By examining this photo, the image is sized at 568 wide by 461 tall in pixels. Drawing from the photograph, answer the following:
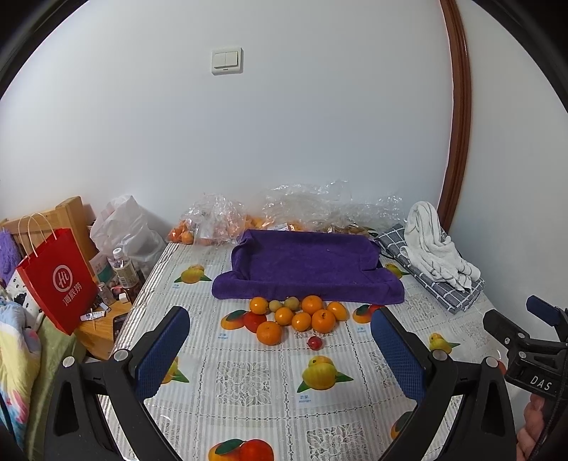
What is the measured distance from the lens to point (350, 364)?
0.984 feet

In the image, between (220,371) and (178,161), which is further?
(178,161)

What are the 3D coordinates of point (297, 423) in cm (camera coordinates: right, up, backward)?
(2.2, -23.5, -21.8)

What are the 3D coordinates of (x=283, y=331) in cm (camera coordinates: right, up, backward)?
(0.6, -14.7, -35.9)

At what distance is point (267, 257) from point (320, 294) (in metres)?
0.172

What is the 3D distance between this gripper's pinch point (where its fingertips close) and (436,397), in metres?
0.102

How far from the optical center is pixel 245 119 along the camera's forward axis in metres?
0.541

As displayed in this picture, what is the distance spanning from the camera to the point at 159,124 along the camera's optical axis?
52.2 cm

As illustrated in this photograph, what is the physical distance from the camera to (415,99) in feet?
1.606

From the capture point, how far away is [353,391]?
257mm

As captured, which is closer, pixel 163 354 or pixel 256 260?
pixel 163 354

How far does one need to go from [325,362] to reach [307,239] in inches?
13.54

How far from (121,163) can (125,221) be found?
0.802 feet

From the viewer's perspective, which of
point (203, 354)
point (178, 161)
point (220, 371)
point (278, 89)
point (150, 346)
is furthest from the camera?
point (178, 161)

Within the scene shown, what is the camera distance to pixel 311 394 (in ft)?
0.843

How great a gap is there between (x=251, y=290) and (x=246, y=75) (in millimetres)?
572

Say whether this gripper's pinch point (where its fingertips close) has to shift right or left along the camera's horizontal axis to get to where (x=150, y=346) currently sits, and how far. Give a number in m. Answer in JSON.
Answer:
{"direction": "left", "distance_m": 0.052}

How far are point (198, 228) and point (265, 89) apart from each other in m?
0.435

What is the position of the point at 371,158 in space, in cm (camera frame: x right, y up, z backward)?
(28.8, 27.8, -60.7)

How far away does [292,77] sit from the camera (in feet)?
1.568

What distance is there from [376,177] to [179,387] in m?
0.745

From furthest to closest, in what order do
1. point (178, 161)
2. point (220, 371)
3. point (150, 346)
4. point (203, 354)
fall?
point (178, 161) > point (203, 354) > point (220, 371) > point (150, 346)

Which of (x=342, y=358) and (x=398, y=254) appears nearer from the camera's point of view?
(x=342, y=358)

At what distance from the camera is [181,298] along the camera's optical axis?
16.09 inches

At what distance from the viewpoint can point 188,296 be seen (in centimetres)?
41.3

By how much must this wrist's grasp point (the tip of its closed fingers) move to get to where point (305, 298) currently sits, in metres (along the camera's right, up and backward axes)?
(0.047, -0.061, -0.266)

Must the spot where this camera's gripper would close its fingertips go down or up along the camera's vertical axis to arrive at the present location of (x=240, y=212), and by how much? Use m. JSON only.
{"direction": "up", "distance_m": 0.128}
